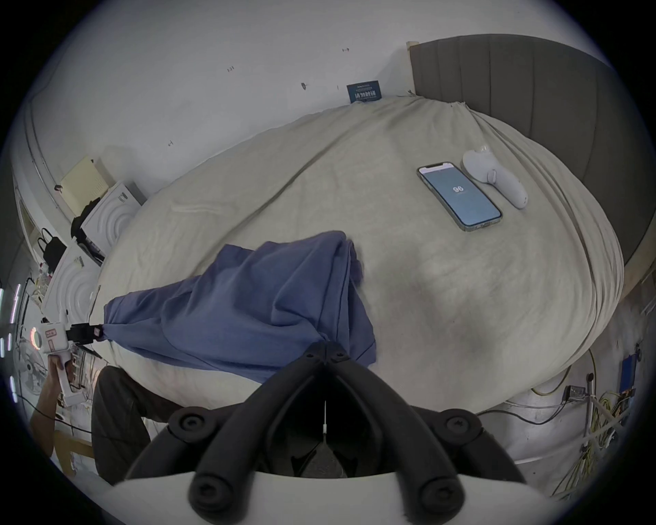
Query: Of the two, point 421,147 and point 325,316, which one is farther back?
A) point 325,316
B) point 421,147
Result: B
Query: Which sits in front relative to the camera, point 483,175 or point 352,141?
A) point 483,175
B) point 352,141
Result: A
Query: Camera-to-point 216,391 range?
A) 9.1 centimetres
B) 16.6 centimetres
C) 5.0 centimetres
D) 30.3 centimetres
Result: B
